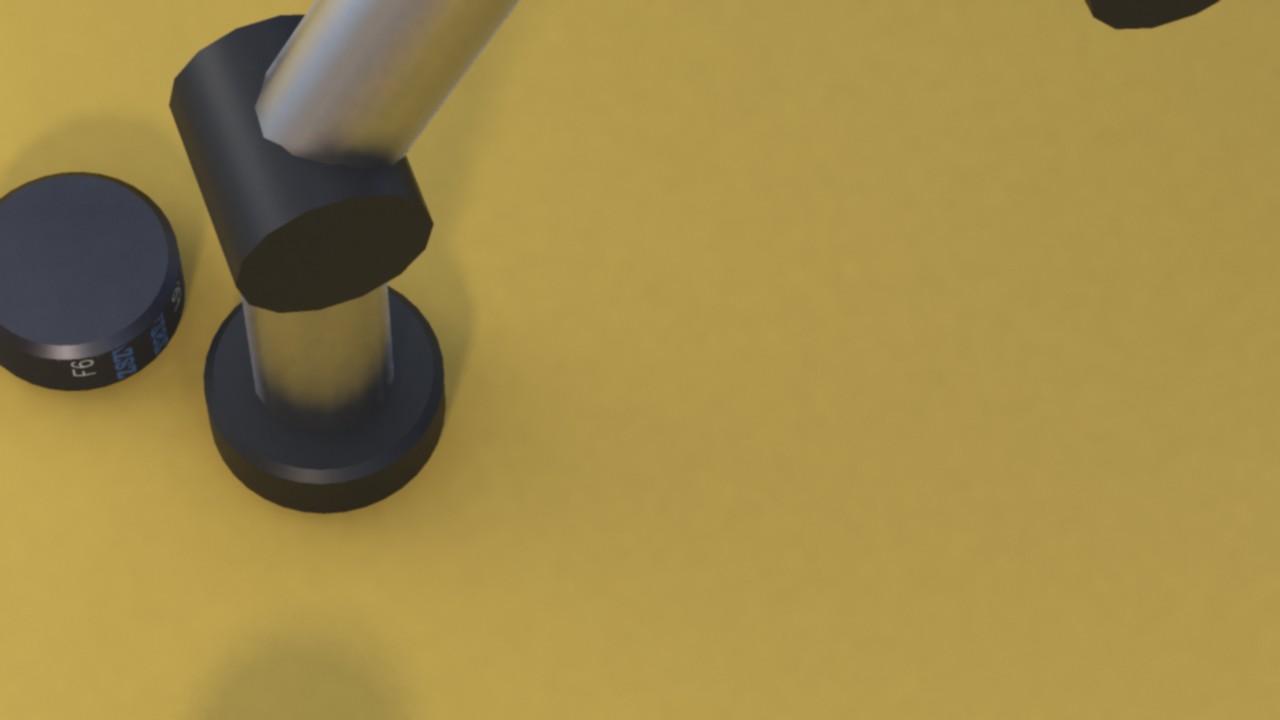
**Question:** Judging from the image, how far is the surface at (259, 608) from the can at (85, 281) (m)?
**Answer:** 0.15 m

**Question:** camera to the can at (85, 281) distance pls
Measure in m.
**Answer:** 1.35 m

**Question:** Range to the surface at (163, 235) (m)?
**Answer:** 1.36 m

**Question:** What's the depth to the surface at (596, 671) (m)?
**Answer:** 1.32 m

